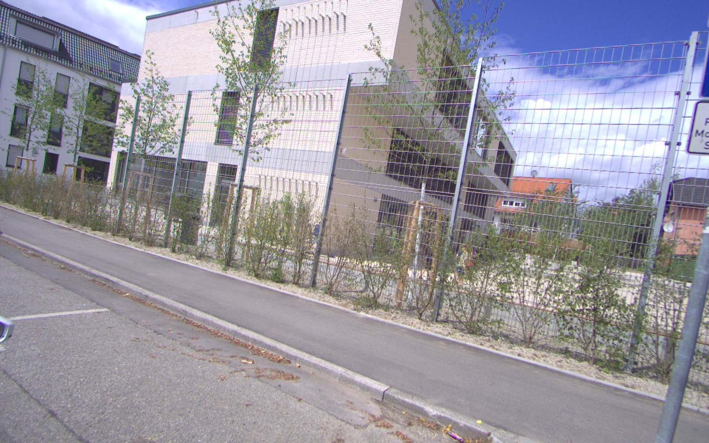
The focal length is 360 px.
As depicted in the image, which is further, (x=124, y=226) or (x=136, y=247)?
(x=124, y=226)

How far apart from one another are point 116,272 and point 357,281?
14.5 ft

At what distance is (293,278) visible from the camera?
27.2ft

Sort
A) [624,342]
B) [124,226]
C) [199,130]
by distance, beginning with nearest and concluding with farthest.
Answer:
[624,342]
[124,226]
[199,130]

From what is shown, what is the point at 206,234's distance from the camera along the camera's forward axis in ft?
28.7

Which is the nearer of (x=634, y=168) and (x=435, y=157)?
(x=634, y=168)

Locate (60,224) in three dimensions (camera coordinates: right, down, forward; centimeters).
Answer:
(-976, -22, 1203)

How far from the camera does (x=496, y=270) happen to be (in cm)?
503

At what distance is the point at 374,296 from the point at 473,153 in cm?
325

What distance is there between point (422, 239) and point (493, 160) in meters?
2.05

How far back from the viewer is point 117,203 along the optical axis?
10495 millimetres

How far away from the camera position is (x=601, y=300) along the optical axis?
4599 millimetres

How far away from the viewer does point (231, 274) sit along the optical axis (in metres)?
7.71

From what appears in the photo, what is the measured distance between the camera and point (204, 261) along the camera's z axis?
28.2ft

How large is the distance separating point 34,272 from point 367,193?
13038 mm

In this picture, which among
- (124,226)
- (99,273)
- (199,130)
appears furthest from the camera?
(199,130)

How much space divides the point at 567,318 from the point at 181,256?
26.8 ft

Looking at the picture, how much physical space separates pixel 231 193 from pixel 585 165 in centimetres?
740

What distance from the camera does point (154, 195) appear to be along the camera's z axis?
9741 mm

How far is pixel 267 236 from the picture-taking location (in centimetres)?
753

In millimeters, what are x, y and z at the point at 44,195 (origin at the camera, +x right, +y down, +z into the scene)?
(-11235, -1232, 13143)

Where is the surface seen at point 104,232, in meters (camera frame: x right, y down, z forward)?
(-7.75, 0.04, 11.22)

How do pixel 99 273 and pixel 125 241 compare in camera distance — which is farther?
pixel 125 241
